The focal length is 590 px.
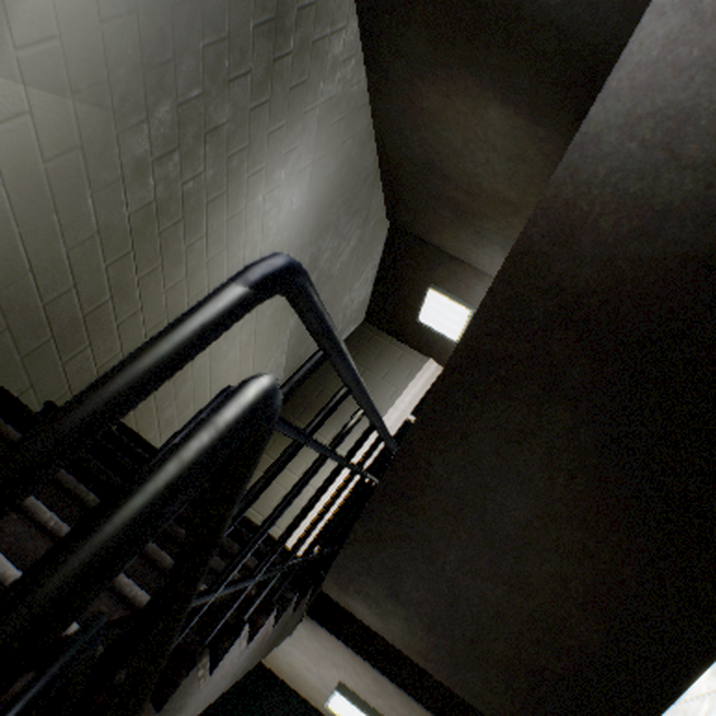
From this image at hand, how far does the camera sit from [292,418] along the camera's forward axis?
19.3 ft

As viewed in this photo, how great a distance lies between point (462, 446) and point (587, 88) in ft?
5.94

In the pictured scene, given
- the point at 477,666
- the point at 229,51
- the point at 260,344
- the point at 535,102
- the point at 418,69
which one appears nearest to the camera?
the point at 229,51

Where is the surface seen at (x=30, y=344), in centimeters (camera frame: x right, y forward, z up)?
(-142, 250, 6)

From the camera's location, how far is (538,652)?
2730 mm

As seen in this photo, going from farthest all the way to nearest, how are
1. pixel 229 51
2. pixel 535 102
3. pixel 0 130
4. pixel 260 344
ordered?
pixel 260 344 > pixel 535 102 > pixel 229 51 > pixel 0 130

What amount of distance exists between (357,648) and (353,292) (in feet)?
11.8

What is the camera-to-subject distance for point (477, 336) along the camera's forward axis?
2551 millimetres

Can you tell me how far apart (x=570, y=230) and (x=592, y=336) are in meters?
0.42

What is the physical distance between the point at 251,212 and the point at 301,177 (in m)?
0.50

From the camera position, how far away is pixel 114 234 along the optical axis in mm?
2588

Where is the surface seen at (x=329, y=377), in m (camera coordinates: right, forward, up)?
(-0.31, 6.28, -0.20)

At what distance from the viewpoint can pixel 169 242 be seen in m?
2.97

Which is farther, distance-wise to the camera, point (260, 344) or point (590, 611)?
point (260, 344)

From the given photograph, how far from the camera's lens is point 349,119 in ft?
12.9

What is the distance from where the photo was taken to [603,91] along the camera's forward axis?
2.20 meters

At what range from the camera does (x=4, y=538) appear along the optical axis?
155cm

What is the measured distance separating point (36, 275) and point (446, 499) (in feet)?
6.58

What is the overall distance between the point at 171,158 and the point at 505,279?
1.58 metres

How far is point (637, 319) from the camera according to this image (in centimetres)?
231

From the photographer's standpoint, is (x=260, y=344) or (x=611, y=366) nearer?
(x=611, y=366)

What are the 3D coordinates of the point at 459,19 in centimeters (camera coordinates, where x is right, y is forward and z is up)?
(50, 295, 168)

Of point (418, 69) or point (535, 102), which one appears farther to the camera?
point (418, 69)
